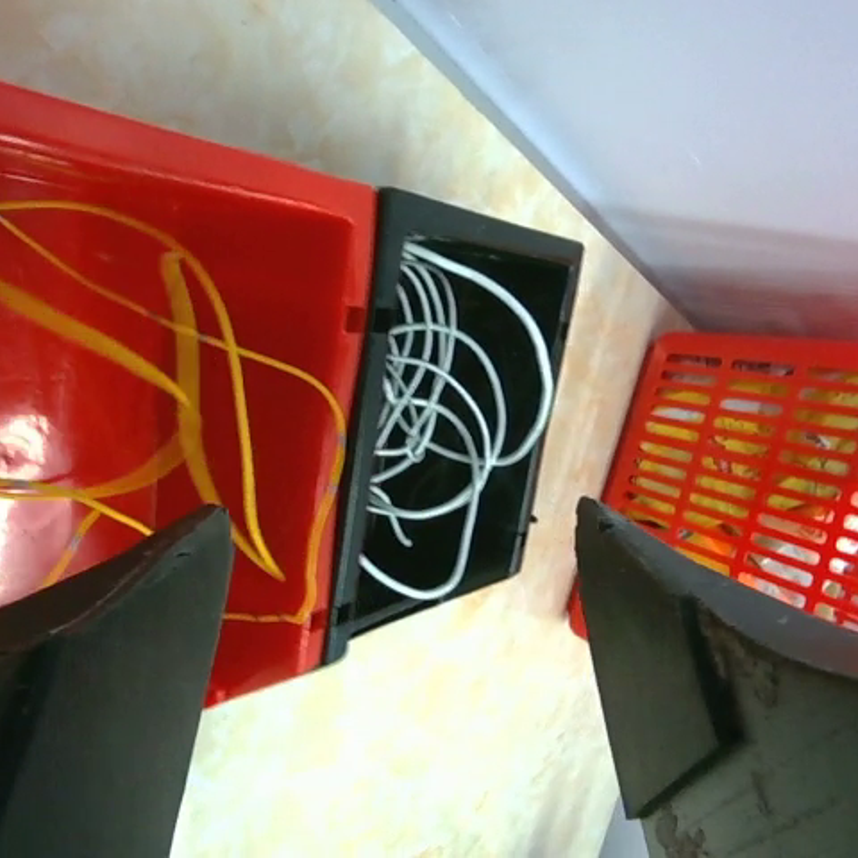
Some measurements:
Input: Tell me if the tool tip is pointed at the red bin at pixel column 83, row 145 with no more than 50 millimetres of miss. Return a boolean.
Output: false
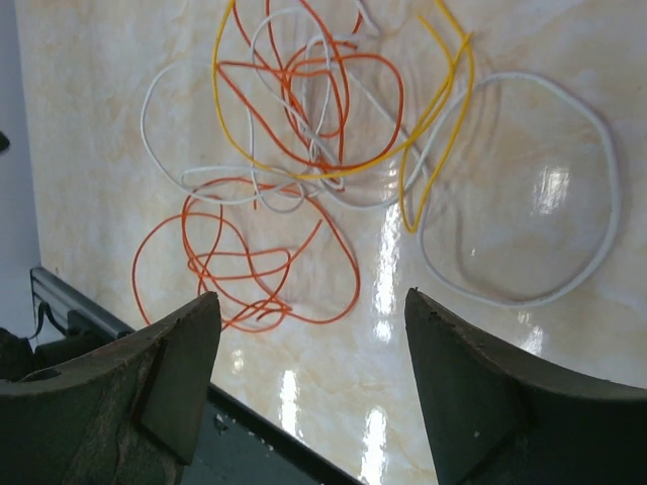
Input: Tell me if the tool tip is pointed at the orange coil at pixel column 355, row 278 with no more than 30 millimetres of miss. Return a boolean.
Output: false
